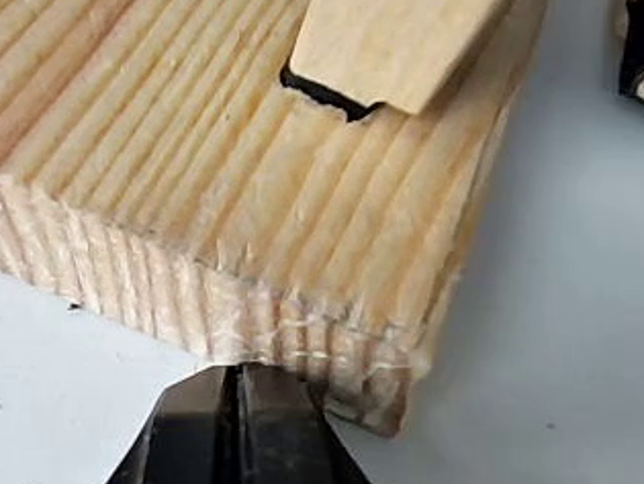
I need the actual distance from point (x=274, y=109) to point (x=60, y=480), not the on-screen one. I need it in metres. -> About 0.068 m.
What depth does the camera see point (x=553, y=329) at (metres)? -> Estimated at 0.120 m.
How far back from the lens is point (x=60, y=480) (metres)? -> Roughly 0.089 m from the viewpoint.
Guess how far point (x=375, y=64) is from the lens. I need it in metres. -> About 0.096 m from the camera.
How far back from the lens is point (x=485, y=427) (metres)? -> That's 0.106 m.
